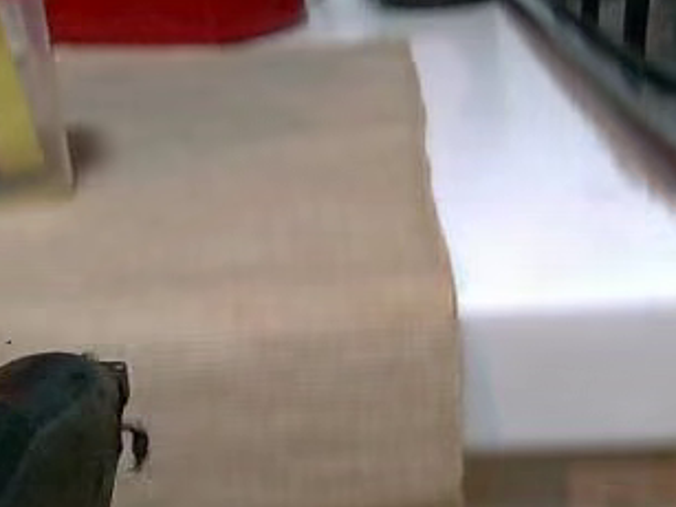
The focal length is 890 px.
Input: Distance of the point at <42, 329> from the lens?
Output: 18.2 cm.
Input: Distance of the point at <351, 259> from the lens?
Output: 19.7 cm.
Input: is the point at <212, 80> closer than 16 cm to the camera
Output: No.
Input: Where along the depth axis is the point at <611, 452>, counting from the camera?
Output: 20.0 cm.
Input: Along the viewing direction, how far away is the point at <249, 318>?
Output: 17.7 cm.
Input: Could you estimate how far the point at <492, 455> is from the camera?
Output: 19.2 cm.
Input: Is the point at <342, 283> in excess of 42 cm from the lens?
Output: No.
